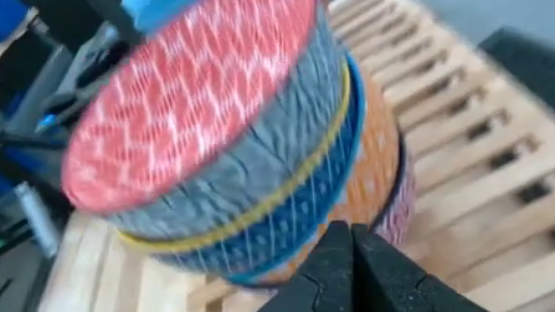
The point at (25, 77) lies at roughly 277.6 cm from the camera.
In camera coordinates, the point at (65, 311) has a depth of 65.1 cm.
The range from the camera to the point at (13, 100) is 270.4 cm.
